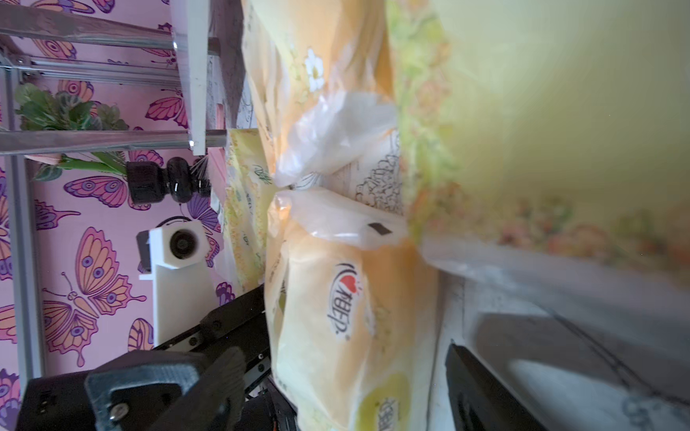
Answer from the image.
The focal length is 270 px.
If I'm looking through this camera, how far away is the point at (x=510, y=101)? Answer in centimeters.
about 4.4 centimeters
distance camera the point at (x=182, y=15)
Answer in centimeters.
about 23.6 centimeters
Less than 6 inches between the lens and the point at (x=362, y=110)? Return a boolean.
true
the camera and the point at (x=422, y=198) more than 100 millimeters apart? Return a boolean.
false
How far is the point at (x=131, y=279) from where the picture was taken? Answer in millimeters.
about 637 millimeters
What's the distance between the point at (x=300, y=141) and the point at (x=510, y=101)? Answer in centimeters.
about 6.9 centimeters
